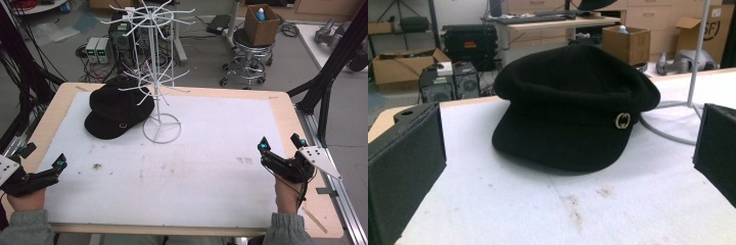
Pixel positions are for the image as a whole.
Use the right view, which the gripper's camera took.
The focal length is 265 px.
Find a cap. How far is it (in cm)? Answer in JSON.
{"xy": [575, 104], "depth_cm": 29.9}
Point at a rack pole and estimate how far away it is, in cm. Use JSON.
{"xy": [700, 39], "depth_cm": 34.3}
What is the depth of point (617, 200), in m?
0.245
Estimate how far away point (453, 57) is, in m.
2.790
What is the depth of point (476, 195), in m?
0.255
